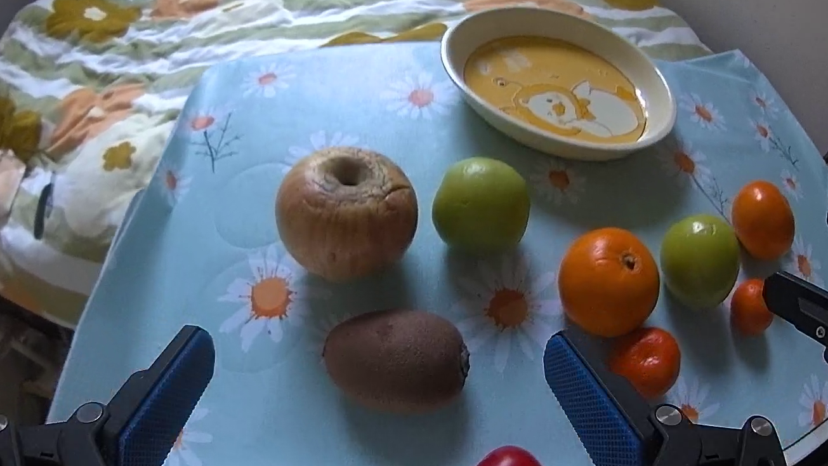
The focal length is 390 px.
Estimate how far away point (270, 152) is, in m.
0.280
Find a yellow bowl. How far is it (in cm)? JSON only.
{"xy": [502, 23], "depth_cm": 32.5}
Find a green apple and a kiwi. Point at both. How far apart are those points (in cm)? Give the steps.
Green apple: pixel (480, 204), depth ≈ 18.2 cm
Kiwi: pixel (403, 361), depth ≈ 15.4 cm
Gap across the image ≈ 7.6 cm
Depth gap = 18.2 - 15.4 = 2.8 cm
Distance = sqrt(gap across the image^2 + depth gap^2) = sqrt(7.6^2 + 2.8^2) = 8.1 cm
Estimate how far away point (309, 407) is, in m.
0.176
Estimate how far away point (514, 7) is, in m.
0.319
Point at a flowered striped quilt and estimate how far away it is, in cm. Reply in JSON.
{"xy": [85, 86], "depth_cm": 70.3}
